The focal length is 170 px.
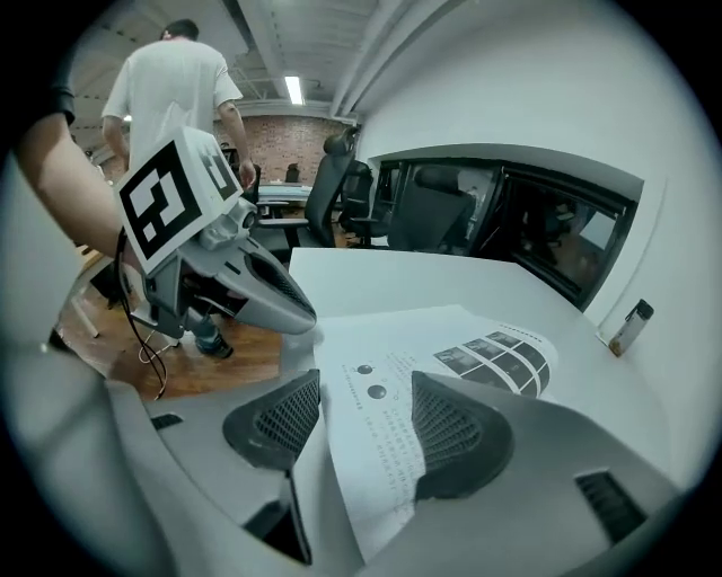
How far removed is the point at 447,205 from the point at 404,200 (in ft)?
1.157

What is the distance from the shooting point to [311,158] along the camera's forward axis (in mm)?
3188

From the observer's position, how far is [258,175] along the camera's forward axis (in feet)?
3.575

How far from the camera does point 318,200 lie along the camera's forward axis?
0.955 metres

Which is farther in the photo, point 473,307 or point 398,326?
point 473,307

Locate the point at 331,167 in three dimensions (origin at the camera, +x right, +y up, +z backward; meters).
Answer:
(-0.204, 0.732, -0.886)

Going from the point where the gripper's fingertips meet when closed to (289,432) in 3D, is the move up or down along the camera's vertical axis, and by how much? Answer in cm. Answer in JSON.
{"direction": "down", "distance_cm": 2.8}

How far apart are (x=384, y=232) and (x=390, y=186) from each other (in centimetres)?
145.4

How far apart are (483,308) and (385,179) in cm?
309.4

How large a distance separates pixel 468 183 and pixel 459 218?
2.045 feet

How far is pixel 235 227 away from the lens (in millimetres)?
115

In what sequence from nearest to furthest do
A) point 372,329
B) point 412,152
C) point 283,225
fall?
point 372,329, point 283,225, point 412,152

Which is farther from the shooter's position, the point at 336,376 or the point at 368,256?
the point at 368,256

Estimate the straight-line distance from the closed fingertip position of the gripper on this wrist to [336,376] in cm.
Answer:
4.5

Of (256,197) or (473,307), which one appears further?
(256,197)

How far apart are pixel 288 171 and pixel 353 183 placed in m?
2.149

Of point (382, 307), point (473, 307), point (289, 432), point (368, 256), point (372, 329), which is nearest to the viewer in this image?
point (289, 432)

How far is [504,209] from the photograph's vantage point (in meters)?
1.024

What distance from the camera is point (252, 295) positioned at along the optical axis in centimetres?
11.4

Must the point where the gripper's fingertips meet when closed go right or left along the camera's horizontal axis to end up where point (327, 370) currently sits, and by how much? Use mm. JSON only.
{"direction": "left", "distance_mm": 27}

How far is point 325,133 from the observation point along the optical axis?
9.621 feet

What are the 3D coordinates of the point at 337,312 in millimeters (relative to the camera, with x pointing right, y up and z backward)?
(-38, -33, -233)

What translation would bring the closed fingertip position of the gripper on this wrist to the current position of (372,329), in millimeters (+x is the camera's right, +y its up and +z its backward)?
(17, 2, -102)

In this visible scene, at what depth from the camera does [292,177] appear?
3.039 meters

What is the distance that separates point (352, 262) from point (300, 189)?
150.3 cm

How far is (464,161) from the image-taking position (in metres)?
1.193

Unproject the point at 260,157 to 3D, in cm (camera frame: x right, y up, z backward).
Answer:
(-227.3, 285.9, -279.2)
